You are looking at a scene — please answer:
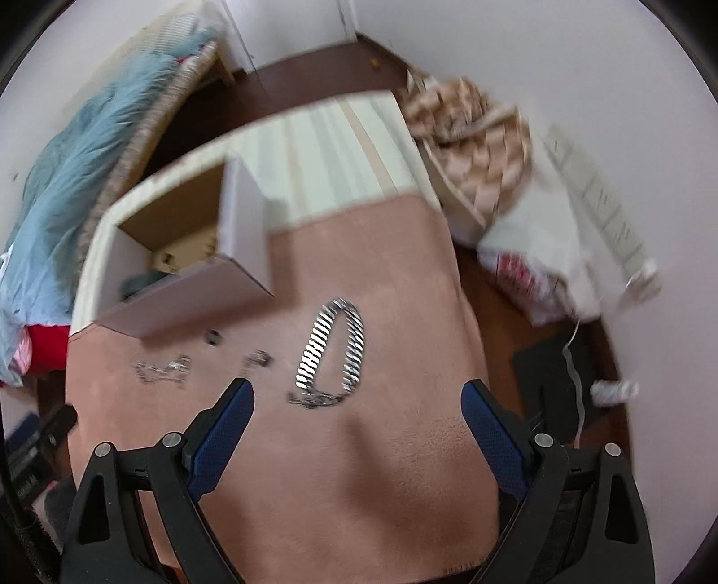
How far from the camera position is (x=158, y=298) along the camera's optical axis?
177 mm

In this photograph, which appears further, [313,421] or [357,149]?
[357,149]

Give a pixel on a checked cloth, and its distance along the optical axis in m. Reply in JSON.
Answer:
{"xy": [476, 134], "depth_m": 0.541}

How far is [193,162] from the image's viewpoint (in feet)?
1.106

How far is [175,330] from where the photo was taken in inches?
9.16

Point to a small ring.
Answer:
(214, 337)

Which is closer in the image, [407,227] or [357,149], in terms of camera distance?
[407,227]

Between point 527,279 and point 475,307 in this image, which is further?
point 475,307

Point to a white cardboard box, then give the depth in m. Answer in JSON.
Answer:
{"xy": [189, 287], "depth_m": 0.179}

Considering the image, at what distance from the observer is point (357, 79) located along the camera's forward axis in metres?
1.148

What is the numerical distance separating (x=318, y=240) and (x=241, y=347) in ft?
0.372

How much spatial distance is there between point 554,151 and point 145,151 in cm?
116.1

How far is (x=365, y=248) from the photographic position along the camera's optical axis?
228 mm

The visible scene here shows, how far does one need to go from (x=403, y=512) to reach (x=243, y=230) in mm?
236

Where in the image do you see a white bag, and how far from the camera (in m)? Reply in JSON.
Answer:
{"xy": [533, 269], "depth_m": 0.452}

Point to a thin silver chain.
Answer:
[161, 370]

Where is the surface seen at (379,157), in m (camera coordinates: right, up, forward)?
(0.024, 0.159, 0.266)

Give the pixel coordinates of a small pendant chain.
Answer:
(258, 360)

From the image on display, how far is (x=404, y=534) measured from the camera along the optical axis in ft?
0.478

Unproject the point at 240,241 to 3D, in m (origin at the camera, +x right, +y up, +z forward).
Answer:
(-0.082, 0.045, 0.179)

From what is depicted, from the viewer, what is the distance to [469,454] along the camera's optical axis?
0.527 feet

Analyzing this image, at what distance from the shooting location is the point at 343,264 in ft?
0.741

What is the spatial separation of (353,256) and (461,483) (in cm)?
19.5
